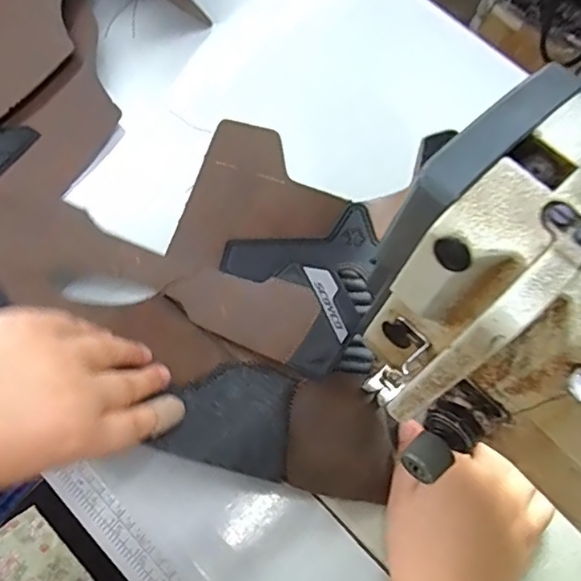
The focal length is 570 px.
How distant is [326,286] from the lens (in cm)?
38.0

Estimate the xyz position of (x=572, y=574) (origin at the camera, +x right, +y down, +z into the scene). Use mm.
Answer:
(180, 184, 366)

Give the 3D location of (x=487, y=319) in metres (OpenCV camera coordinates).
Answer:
(0.056, 0.009, 0.168)

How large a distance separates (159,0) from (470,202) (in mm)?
433

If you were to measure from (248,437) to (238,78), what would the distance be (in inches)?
13.48

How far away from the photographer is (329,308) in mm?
379

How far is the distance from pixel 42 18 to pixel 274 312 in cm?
30.4

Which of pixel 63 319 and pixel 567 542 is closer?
pixel 63 319

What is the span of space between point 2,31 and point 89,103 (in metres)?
0.093

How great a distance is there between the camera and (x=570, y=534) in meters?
0.374

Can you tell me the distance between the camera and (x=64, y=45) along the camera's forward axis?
457 millimetres

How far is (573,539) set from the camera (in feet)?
1.222

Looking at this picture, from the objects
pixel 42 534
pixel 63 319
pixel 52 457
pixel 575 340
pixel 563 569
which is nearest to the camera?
pixel 575 340

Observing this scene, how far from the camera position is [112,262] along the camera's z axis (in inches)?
15.68

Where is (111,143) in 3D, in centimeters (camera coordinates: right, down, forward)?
(-14.5, -11.6, 46.0)

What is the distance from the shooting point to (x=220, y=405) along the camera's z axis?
1.132ft

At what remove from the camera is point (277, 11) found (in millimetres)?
541

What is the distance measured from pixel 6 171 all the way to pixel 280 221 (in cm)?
22.2

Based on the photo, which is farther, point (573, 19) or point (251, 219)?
point (573, 19)

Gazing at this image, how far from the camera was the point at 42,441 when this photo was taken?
234 millimetres

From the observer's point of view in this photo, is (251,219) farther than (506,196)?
Yes

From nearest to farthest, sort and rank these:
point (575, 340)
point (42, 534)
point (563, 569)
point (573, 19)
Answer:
point (575, 340), point (563, 569), point (42, 534), point (573, 19)

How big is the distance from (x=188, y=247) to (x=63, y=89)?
0.174 m
